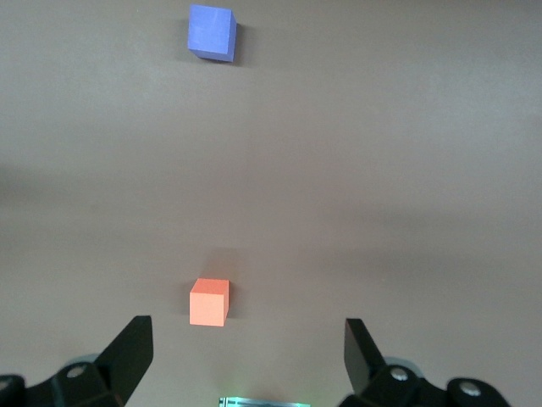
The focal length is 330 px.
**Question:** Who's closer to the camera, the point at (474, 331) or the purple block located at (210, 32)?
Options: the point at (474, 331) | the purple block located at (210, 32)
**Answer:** the purple block located at (210, 32)

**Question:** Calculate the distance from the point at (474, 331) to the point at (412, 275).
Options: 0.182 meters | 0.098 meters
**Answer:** 0.182 meters

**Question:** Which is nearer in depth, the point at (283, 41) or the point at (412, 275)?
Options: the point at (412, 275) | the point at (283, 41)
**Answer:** the point at (283, 41)

